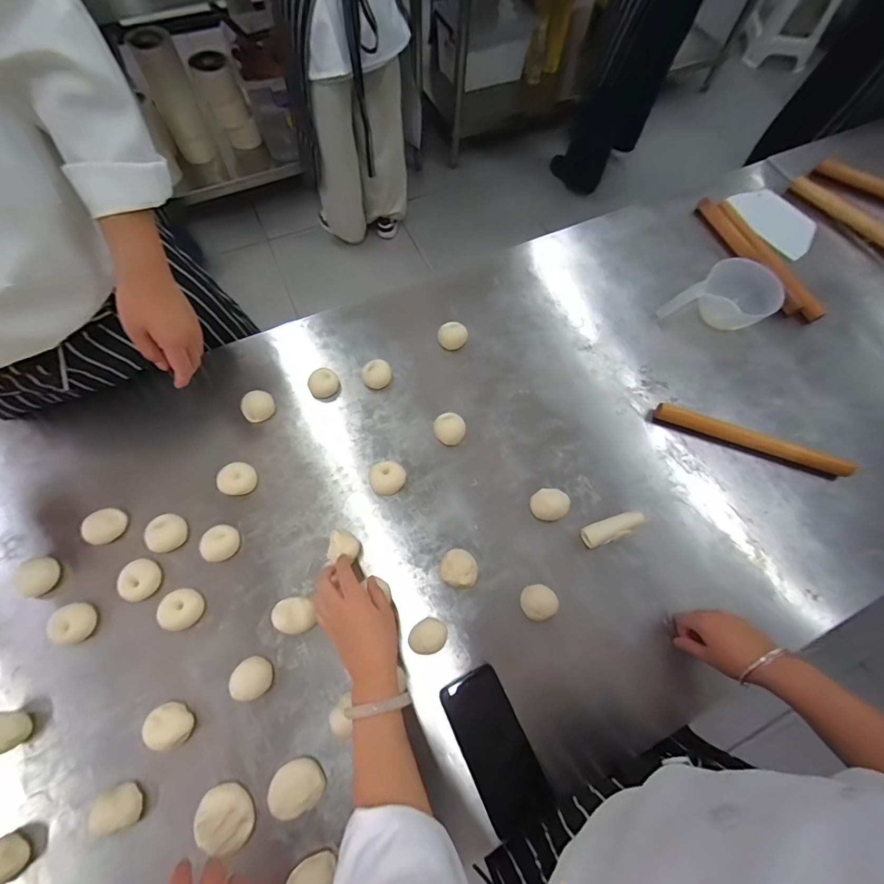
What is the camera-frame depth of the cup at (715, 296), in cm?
70.9
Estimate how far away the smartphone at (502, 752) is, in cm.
49.8
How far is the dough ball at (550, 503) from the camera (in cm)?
60.5
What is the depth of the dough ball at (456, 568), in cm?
57.1
